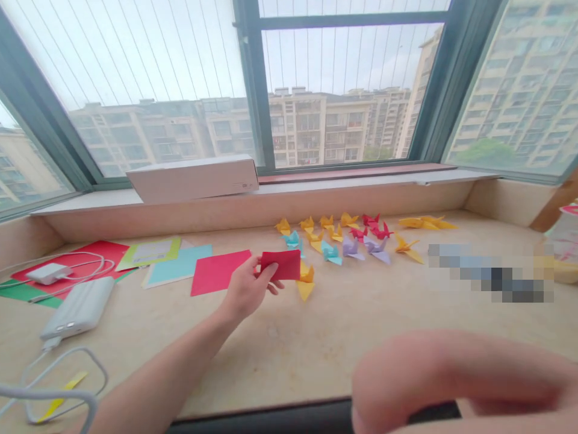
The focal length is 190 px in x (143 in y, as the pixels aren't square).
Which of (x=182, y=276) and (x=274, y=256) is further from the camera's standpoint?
(x=182, y=276)

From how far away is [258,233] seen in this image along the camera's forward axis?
65.7 centimetres

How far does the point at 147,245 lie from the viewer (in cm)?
57.8

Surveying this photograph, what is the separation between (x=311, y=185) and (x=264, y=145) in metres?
0.302

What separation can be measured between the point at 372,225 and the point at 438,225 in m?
0.195

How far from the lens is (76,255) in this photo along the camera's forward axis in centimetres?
54.1

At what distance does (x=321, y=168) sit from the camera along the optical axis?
0.795m

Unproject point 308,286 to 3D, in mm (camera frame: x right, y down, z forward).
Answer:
(37, 181, 383)

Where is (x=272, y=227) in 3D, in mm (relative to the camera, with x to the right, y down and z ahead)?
(-61, 52, 691)

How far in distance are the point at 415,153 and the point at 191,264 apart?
1.108 m

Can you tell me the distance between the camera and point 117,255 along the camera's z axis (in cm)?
54.3

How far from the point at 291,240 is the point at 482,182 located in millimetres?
746

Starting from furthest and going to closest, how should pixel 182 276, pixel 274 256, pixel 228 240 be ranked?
pixel 228 240, pixel 182 276, pixel 274 256

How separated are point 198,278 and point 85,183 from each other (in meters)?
0.784

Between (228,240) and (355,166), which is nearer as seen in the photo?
(228,240)

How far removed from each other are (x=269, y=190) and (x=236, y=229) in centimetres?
23.1

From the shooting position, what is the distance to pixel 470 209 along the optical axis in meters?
0.781

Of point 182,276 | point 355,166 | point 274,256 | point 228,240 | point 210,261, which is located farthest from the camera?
point 355,166

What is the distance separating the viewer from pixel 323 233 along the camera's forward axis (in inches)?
21.83

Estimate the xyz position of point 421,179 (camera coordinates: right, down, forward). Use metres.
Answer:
(0.450, -0.170, 0.679)

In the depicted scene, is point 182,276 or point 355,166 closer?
point 182,276

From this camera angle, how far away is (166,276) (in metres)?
0.442

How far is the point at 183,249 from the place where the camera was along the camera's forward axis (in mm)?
558
